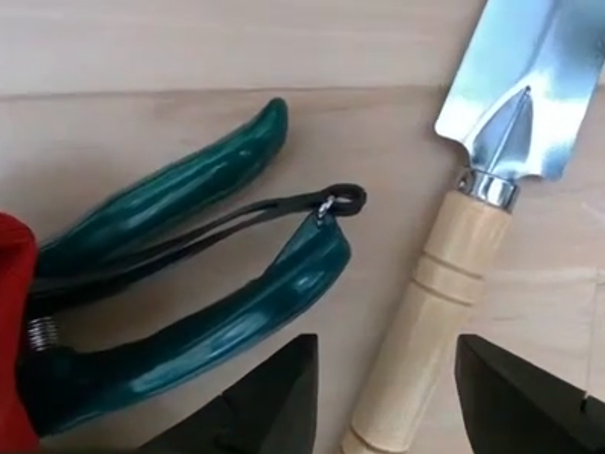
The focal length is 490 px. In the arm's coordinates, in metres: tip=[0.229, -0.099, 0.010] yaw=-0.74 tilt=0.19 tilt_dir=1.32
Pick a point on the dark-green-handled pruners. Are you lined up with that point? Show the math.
Dark-green-handled pruners: at (218, 329)
Where the gripper would land: (391, 339)
Gap right in the image: about -0.039 m
Gap up in the image: about 0.006 m
Image right, in the arm's axes = (cos(yaw), sin(yaw)) = (cos(-0.74), sin(-0.74)) = (0.738, -0.674)
Image up, in the arm's axes = (-sin(yaw), cos(yaw)) = (0.674, 0.738)
Move = gap right * image right + gap up * image up = -0.039 * (0.738, -0.674) + 0.006 * (0.674, 0.738) = (-0.025, 0.031) m
New position = tip + move = (0.229, -0.099) + (-0.025, 0.031) = (0.204, -0.068) m
Length of the move = sqrt((-0.025)^2 + 0.031^2) = 0.040 m
Lined up (within 0.02 m)? 0.040 >= 0.02, so no
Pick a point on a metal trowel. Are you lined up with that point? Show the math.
Metal trowel: at (522, 82)
Where the gripper would land: (391, 339)
Gap right in the image: about 0.030 m
Gap up in the image: about 0.063 m
Image right, in the arm's axes = (cos(yaw), sin(yaw)) = (cos(-0.74), sin(-0.74)) = (0.738, -0.674)
Image up, in the arm's axes = (-sin(yaw), cos(yaw)) = (0.674, 0.738)
Move = gap right * image right + gap up * image up = 0.030 * (0.738, -0.674) + 0.063 * (0.674, 0.738) = (0.065, 0.026) m
New position = tip + move = (0.229, -0.099) + (0.065, 0.026) = (0.294, -0.073) m
Length of the move = sqrt(0.065^2 + 0.026^2) = 0.070 m
Lined up (within 0.02 m)? 0.070 >= 0.02, so no
